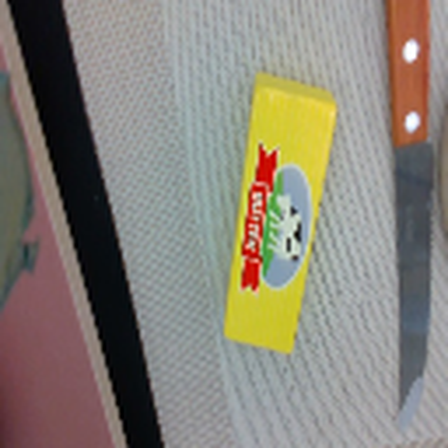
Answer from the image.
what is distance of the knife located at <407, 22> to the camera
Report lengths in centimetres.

About 18.3 centimetres

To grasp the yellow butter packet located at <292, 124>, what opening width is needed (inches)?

About 1.5 inches

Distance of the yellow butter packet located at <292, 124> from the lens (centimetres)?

About 19.7 centimetres

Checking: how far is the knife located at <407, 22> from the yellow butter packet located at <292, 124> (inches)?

About 2.2 inches

